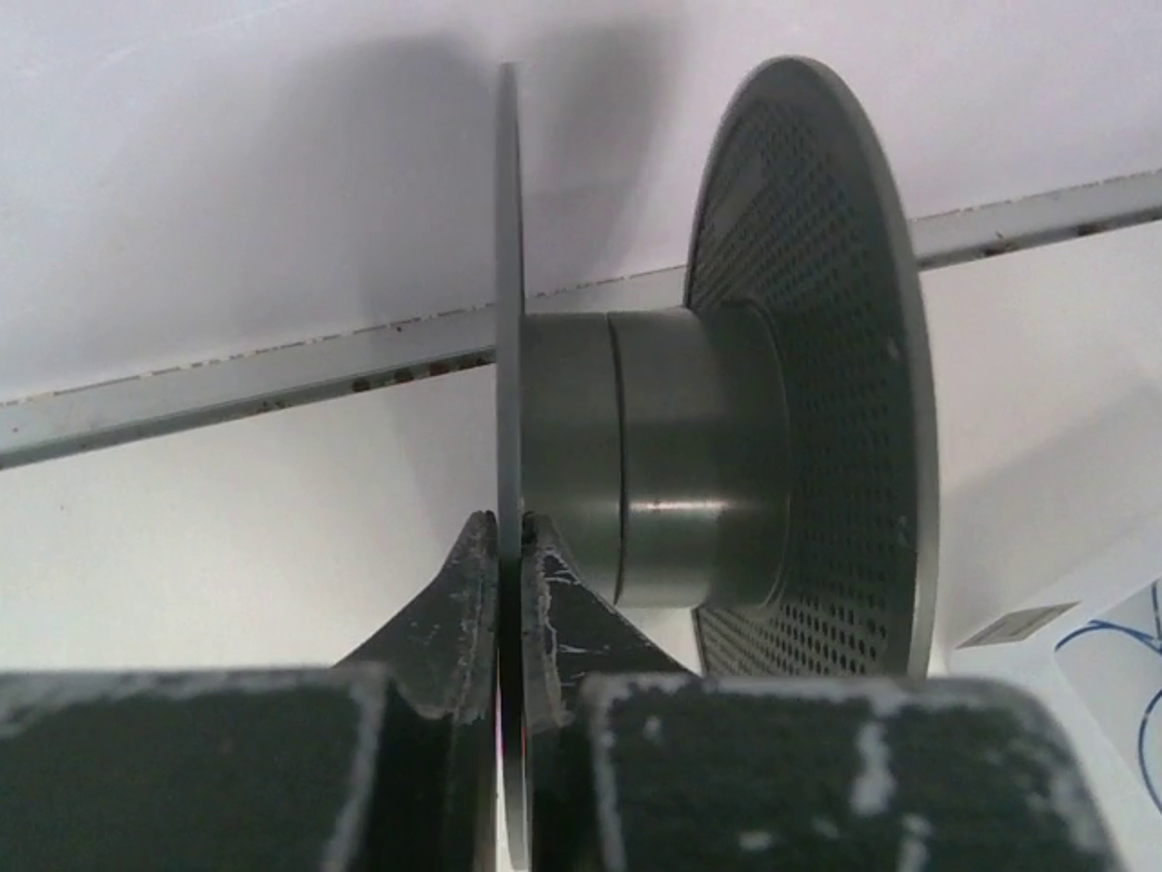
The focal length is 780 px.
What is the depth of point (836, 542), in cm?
14.4
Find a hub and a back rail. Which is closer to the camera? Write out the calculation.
Hub: pixel (656, 455), depth ~ 16.3 cm
Back rail: pixel (111, 409), depth ~ 30.0 cm
Comparison: 16.3 < 30.0
Answer: hub
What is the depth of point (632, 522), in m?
0.162
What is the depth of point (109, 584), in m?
0.280
